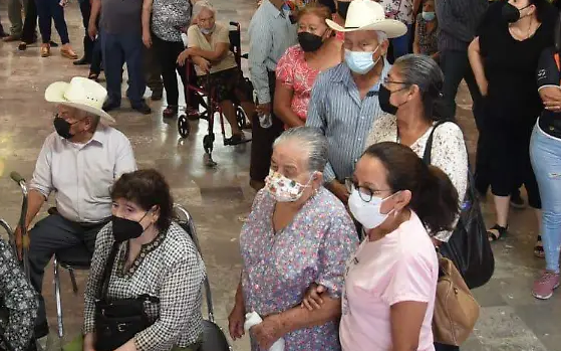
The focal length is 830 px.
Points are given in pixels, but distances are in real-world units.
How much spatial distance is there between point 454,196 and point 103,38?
5.57 m

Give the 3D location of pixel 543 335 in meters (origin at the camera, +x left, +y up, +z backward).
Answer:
(-1.33, -0.81, -4.48)

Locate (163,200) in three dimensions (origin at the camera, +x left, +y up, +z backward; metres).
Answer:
(0.44, -0.09, -3.08)

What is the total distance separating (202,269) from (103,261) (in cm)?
38

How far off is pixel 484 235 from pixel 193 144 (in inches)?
158

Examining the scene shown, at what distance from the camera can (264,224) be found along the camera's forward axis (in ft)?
9.65

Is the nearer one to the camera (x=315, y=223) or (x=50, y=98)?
(x=315, y=223)

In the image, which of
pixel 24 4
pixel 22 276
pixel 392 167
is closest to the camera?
pixel 392 167

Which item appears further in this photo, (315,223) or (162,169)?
(162,169)

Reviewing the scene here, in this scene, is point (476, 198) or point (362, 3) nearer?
point (476, 198)

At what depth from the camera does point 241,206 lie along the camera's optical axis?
19.4ft

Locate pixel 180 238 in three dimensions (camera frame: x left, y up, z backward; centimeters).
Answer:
(38, -24, -315)

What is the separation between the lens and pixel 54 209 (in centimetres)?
422

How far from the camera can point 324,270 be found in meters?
2.82

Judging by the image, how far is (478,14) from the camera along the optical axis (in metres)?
6.44

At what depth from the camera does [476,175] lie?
5.70 m

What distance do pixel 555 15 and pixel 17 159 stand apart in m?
4.12

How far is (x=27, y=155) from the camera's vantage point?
6655 millimetres

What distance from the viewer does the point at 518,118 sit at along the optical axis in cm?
516

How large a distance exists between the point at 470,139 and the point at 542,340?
10.8ft

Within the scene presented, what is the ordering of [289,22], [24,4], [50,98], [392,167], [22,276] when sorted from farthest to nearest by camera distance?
1. [24,4]
2. [289,22]
3. [50,98]
4. [22,276]
5. [392,167]

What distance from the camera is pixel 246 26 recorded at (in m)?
11.9

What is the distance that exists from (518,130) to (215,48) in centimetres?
252
